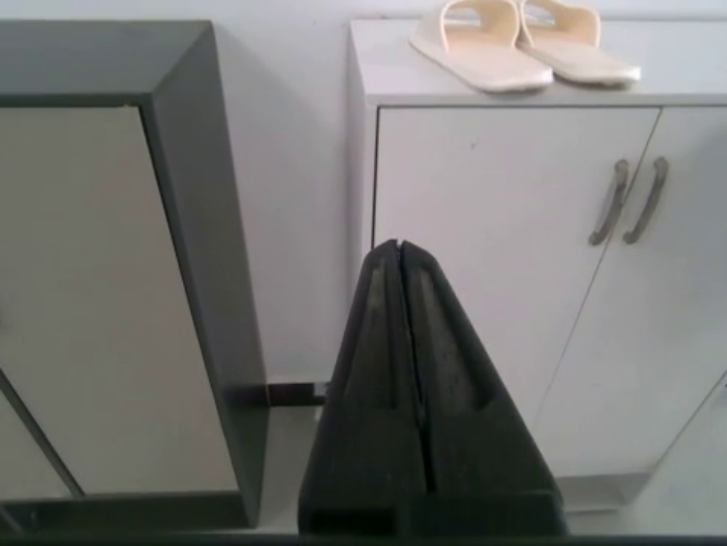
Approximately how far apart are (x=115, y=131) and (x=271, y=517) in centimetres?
71.9

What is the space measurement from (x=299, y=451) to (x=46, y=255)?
0.625 m

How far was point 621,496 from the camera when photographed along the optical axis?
0.886 meters

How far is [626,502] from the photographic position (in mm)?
897

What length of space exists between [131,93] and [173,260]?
154 millimetres

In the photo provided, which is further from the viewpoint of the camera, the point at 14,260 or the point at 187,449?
the point at 187,449

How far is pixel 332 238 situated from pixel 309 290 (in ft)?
0.398

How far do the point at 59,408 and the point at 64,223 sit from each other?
0.289m

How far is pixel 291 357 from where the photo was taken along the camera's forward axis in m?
1.011

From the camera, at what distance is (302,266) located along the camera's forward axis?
0.862 m

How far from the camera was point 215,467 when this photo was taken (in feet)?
2.345

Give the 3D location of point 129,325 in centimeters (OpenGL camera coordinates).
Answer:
(-24.6, -5.5, -51.6)

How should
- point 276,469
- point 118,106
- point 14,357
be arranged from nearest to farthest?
1. point 118,106
2. point 14,357
3. point 276,469

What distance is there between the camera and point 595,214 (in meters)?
0.488

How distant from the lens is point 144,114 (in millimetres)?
393

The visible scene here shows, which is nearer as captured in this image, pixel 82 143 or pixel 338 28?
pixel 82 143

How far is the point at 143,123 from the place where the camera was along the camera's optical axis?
0.398 metres

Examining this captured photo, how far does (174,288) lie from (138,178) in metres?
0.121

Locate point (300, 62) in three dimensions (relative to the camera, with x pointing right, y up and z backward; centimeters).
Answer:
(-8.3, 27.7, -65.5)

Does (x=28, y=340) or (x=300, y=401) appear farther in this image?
(x=300, y=401)

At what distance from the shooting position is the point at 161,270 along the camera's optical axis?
0.476m

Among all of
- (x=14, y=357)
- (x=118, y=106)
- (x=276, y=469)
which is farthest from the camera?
(x=276, y=469)

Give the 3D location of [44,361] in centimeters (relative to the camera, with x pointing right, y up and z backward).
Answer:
(-35.5, -9.9, -54.3)
